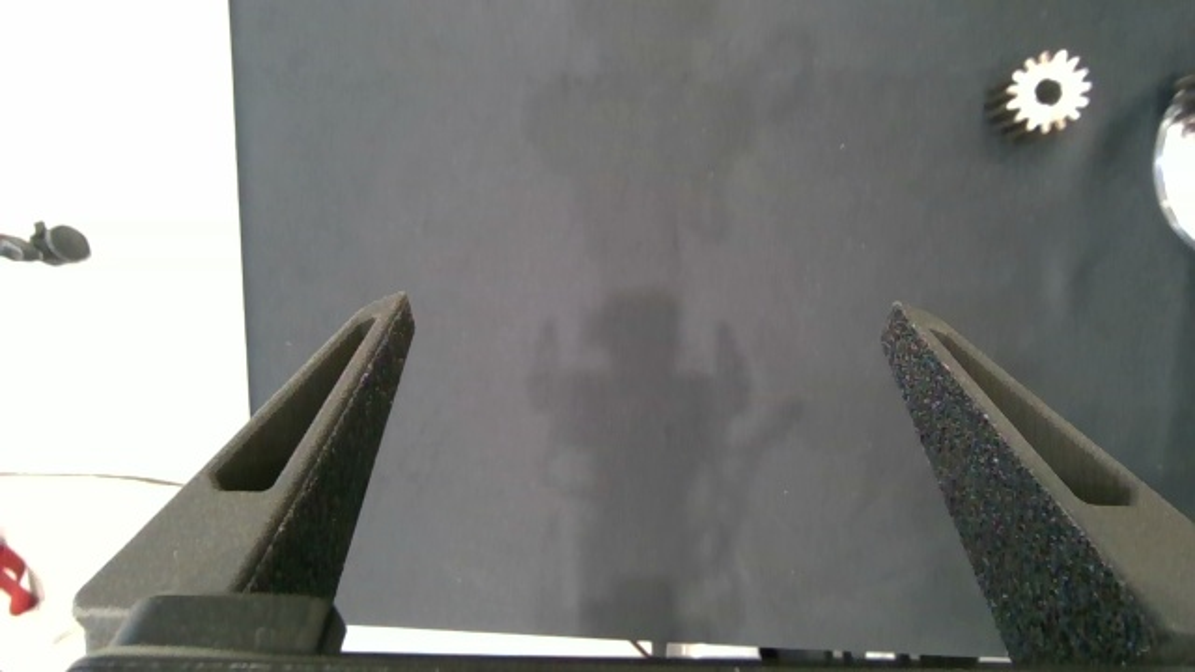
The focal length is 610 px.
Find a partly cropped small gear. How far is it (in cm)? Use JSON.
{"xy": [1039, 101], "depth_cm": 34.0}
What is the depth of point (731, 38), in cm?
36.3
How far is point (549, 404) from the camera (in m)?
0.392
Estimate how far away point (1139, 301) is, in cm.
36.1
